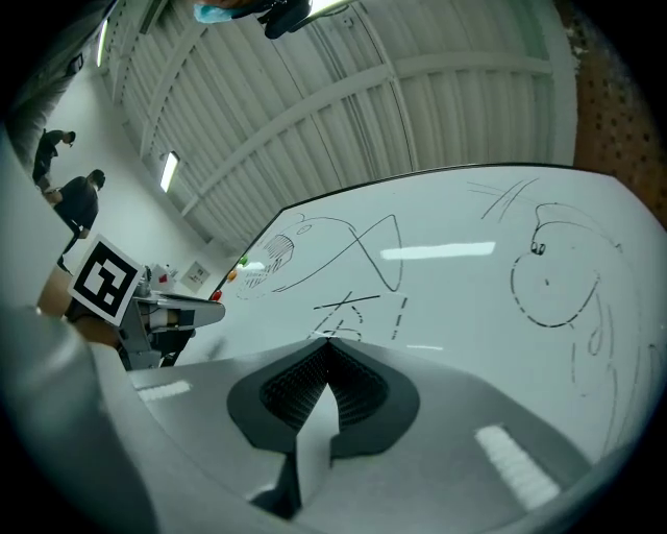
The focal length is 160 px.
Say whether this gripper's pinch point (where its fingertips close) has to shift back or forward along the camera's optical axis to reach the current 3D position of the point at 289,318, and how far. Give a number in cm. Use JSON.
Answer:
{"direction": "forward", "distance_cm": 8.8}

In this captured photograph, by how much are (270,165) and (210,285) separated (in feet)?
10.11

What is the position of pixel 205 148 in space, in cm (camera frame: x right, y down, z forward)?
(-178.5, -158.5, 157.4)

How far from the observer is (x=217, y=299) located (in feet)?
1.01

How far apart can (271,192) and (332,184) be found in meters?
0.88

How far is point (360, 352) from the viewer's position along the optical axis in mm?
86

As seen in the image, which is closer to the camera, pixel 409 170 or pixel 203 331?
pixel 203 331

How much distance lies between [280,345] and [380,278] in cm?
14.3

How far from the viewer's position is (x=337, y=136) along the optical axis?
1.24 meters

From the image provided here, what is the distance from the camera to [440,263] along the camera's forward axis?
0.16m

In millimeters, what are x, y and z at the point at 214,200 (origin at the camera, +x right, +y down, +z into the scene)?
(-2100, -1069, 2317)

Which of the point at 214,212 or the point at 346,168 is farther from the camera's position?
the point at 214,212

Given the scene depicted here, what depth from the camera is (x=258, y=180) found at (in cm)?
184.0

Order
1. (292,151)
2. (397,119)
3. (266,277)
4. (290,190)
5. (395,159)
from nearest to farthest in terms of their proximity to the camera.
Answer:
(266,277)
(397,119)
(395,159)
(292,151)
(290,190)

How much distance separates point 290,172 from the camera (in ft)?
5.43

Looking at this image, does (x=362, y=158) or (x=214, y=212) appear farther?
(x=214, y=212)

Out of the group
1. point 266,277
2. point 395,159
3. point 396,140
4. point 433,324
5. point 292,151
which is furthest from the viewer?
point 292,151

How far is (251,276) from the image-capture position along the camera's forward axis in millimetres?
311

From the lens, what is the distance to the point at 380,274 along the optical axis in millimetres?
185

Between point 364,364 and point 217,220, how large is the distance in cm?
368.7

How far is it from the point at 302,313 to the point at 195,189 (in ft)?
11.50

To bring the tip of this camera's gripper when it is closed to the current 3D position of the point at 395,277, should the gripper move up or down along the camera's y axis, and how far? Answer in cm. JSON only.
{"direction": "up", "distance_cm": 3.3}

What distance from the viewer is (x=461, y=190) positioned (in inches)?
9.00

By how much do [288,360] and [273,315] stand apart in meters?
0.15

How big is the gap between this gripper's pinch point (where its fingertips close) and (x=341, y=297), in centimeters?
8.2

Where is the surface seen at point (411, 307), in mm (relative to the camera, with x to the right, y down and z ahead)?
(78, 46, 142)

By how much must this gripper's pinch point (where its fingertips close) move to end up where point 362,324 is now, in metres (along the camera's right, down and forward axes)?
(0.037, 0.012, 0.045)
